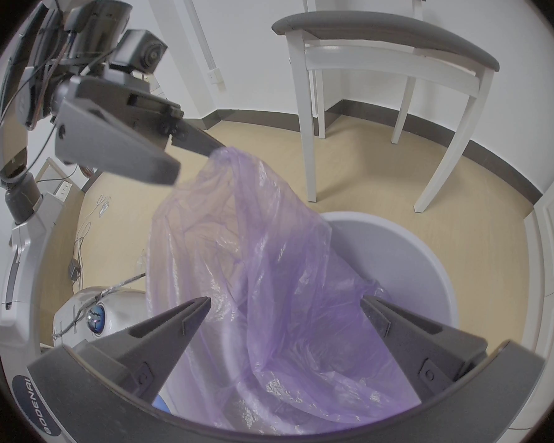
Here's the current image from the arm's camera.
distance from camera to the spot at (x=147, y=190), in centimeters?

77.0 cm.

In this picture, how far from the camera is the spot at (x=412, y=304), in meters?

0.142 m.

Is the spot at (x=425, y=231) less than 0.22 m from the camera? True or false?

False.

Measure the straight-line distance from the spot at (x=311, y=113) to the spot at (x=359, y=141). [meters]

0.467 m.

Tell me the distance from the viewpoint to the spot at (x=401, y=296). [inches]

6.4 in.

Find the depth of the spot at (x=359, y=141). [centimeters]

60.3 cm.

